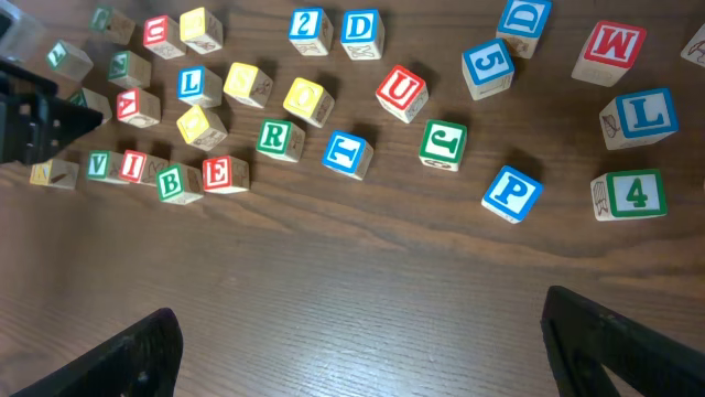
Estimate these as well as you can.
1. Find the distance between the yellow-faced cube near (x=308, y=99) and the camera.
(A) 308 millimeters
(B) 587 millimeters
A
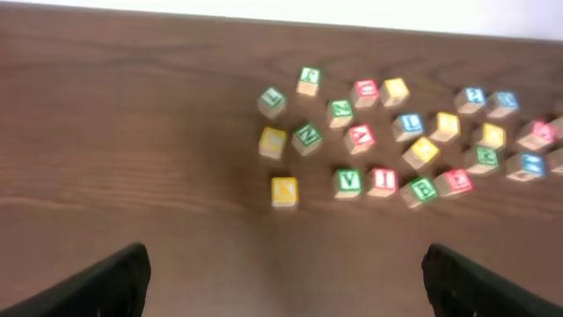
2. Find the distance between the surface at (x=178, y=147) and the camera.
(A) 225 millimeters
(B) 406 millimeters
B
